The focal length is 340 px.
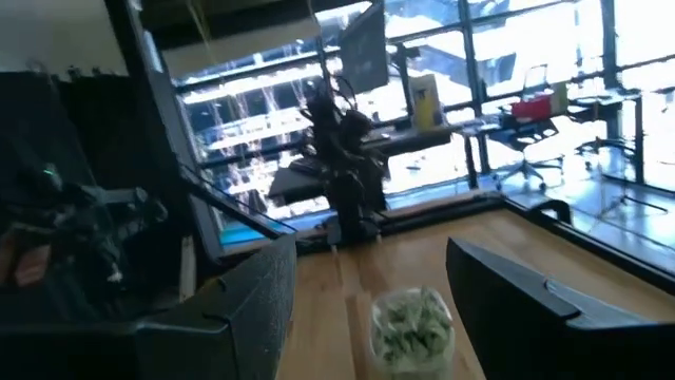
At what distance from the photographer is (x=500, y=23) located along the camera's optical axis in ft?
10.509

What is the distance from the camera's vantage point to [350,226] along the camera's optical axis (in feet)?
2.609

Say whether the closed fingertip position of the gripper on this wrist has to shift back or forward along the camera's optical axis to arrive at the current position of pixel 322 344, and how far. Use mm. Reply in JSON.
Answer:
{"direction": "forward", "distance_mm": 365}

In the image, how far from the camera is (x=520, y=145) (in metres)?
3.103

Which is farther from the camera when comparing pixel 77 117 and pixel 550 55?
pixel 550 55

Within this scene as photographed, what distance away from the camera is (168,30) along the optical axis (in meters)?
2.997

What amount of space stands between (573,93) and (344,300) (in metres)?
3.006

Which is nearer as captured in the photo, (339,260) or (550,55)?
(339,260)

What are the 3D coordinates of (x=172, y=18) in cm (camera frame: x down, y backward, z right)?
(-144.2, -282.2, -141.2)

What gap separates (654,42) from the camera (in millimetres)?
2993

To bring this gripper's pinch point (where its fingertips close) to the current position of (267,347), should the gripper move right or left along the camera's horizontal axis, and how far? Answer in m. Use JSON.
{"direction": "left", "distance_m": 0.028}

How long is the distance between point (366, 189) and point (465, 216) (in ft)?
0.828

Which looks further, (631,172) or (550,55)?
(550,55)

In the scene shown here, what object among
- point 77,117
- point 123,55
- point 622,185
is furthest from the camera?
point 622,185

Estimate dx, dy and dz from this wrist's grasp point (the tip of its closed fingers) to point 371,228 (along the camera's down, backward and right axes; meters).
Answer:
(0.067, -0.684, 0.059)

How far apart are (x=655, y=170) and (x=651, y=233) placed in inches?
43.44

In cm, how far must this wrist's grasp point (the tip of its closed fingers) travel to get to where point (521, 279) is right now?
4.5

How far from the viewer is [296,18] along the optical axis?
3.110 meters

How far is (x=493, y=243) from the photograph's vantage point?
2.151 ft

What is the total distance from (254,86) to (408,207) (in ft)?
9.489

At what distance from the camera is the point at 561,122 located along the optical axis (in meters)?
2.790

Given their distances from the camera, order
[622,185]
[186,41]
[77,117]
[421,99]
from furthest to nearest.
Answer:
[186,41] > [622,185] > [77,117] > [421,99]

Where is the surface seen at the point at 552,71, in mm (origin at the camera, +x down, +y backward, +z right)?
(-1165, -3282, 2041)

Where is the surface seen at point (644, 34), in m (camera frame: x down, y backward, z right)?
(-1.402, -3.024, 2.707)

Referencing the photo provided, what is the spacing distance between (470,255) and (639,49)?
13.861 feet

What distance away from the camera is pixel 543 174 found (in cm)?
320.1

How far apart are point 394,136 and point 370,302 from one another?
2.932 ft
